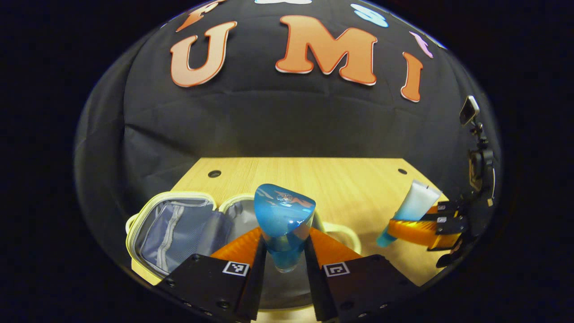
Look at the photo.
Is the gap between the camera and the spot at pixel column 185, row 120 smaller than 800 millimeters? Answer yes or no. yes
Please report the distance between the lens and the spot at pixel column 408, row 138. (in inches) 22.8 inches
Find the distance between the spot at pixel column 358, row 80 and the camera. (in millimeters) 391 millimeters
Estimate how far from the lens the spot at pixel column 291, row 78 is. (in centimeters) 39.7 centimeters
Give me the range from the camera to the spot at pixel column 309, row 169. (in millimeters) 580 millimeters
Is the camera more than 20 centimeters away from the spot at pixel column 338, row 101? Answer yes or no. yes
